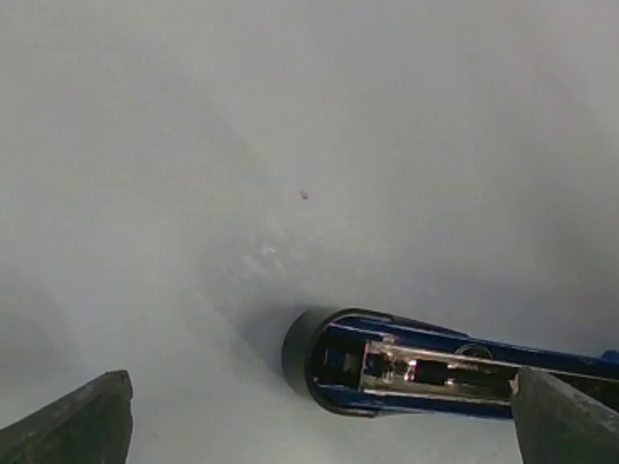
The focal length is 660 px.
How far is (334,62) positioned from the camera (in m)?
0.193

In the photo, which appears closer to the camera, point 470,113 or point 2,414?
point 2,414

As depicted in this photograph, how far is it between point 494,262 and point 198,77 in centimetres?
11.2

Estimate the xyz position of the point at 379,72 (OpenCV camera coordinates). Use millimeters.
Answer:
(21, -47, 200)

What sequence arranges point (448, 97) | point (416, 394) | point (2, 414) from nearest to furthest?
point (2, 414) → point (416, 394) → point (448, 97)

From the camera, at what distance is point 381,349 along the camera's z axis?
0.539ft

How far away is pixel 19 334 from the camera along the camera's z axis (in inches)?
5.97

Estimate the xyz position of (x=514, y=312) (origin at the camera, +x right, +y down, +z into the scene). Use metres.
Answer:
(0.071, 0.028, 0.223)

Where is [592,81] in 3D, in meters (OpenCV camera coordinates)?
(0.104, -0.055, 0.244)

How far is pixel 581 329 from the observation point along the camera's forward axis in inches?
9.38

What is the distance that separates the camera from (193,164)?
17.3 centimetres

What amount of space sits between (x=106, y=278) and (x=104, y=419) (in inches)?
1.48

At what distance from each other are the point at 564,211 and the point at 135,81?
0.154 metres

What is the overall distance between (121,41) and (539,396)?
12.8 cm

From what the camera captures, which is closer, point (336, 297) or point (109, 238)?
point (109, 238)

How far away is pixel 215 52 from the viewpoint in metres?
0.177

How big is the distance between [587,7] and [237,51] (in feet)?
0.460

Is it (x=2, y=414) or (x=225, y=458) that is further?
(x=225, y=458)

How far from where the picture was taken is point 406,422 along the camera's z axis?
0.659ft

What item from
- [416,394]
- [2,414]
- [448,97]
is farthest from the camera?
[448,97]

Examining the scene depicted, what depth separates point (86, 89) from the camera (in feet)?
0.529

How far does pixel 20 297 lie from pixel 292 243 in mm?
71

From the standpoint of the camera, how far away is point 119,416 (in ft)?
0.482
